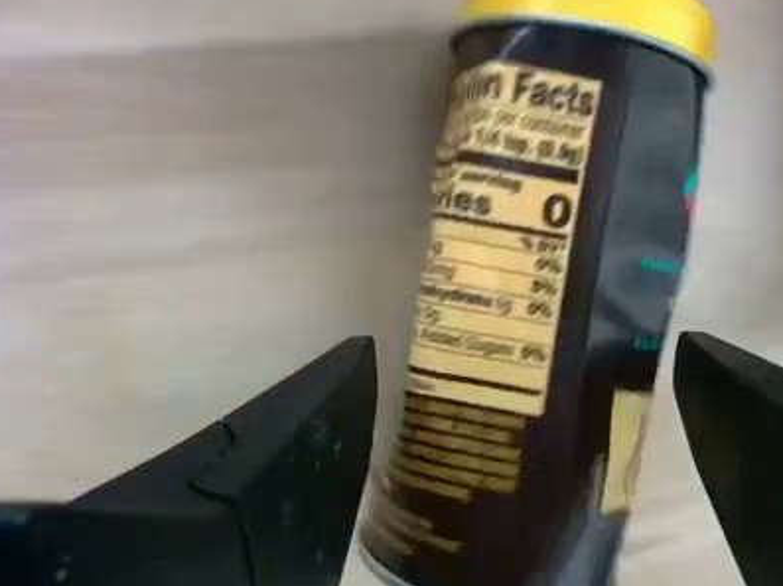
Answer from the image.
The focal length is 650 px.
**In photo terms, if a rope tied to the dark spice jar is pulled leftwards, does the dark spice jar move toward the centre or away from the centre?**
Toward the centre.

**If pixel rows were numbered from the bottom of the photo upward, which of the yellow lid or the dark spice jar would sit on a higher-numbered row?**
The yellow lid.

